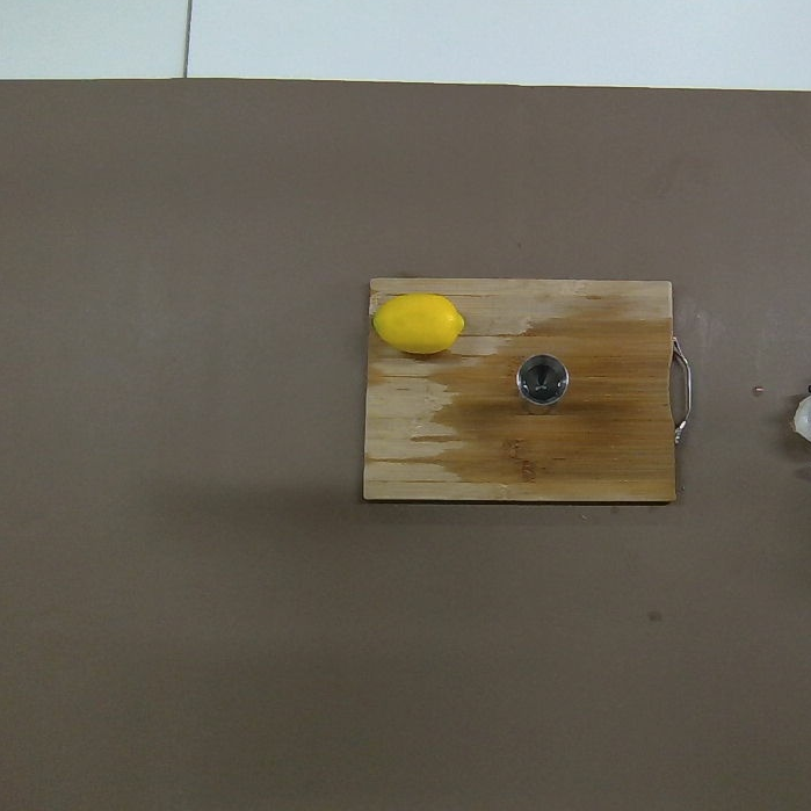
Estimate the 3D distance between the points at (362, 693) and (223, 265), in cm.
49.2
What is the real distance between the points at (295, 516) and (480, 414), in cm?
22.9
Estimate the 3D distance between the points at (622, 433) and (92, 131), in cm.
70.4
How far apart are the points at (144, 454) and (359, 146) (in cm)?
41.9
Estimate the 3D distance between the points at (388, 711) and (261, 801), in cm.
15.6
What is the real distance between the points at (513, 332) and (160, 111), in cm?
48.9
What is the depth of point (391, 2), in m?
0.951
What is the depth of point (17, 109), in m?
0.927
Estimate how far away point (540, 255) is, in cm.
90.0
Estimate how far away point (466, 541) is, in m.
0.859
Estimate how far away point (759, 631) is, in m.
0.850
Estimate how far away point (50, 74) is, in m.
0.933
